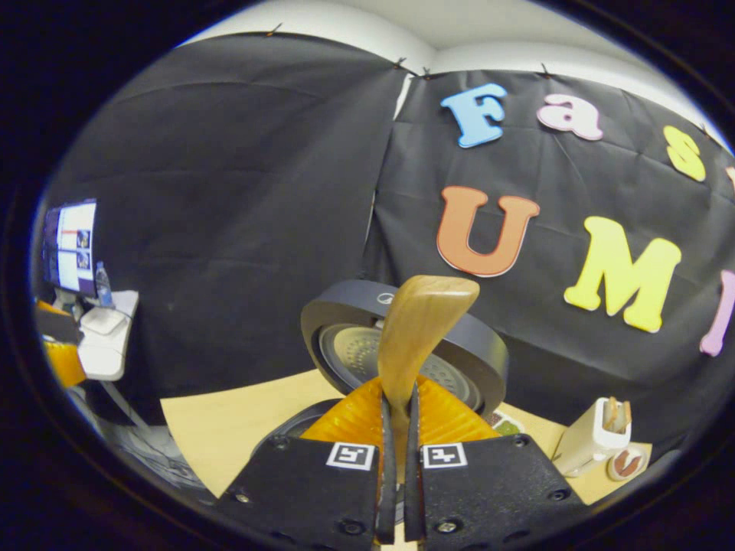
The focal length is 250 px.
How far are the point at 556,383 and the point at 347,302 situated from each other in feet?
2.493

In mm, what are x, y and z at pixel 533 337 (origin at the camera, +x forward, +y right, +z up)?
(595, 490, -210)

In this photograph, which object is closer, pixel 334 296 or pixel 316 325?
pixel 334 296

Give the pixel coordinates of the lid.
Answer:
(357, 329)

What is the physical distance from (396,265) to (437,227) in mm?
211

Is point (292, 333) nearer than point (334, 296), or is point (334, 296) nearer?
point (334, 296)

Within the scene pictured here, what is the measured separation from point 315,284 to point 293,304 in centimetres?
13.4

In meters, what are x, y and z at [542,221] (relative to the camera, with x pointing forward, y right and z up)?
(0.591, 0.521, 0.191)

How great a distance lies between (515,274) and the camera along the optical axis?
2.123ft

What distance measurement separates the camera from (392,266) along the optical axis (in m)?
0.921

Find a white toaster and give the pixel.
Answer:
[598, 436]

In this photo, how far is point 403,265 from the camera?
87.3cm

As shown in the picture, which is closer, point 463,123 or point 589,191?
point 589,191

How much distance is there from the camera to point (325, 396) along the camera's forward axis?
24.20 inches

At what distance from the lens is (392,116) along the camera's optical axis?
0.882m

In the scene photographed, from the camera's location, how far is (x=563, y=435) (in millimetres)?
357

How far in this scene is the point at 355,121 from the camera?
31.94 inches

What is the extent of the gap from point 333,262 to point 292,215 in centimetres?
27.0

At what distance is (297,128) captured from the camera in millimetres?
866

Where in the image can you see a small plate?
(625, 463)
